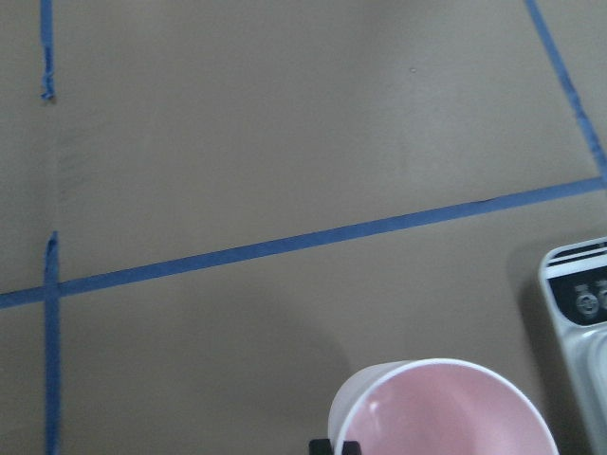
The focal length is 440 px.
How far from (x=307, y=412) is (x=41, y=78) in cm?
31.9

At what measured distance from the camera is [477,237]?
1.017ft

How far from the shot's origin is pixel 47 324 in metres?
0.289

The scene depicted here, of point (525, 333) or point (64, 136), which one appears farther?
point (64, 136)

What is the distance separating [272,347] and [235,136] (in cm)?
15.7

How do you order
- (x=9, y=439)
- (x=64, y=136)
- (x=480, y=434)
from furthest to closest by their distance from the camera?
(x=64, y=136) > (x=9, y=439) > (x=480, y=434)

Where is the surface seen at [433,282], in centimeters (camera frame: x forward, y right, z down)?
(30.0, 8.8, 3.5)

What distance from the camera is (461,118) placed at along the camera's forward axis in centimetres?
33.8

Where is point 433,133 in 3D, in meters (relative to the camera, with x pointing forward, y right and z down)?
(0.334, 0.098, -0.073)

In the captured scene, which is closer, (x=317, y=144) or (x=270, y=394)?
(x=270, y=394)

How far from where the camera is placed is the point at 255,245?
307 mm

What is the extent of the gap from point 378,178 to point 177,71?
0.585ft

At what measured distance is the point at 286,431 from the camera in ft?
0.895

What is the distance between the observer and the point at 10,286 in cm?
29.5

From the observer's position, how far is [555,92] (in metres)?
0.346

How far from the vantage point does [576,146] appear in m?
0.332

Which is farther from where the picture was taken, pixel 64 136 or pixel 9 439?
pixel 64 136

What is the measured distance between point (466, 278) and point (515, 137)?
0.118m

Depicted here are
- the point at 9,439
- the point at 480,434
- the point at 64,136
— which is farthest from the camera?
the point at 64,136

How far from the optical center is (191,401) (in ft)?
0.909

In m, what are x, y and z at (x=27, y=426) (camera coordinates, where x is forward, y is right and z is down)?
(0.271, -0.171, 0.121)

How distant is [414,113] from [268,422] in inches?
9.60

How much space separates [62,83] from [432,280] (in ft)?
1.035
